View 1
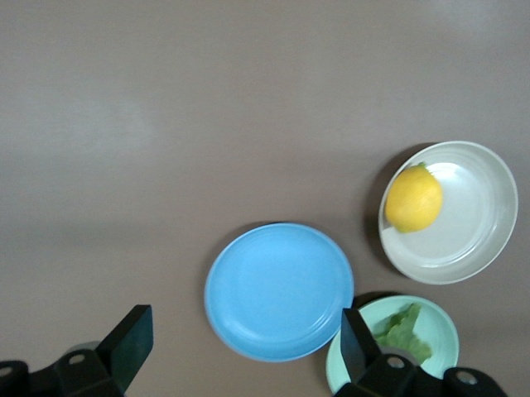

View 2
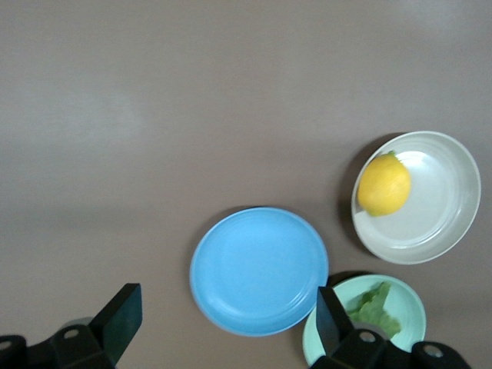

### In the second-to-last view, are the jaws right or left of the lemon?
left

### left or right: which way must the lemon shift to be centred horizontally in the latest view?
left

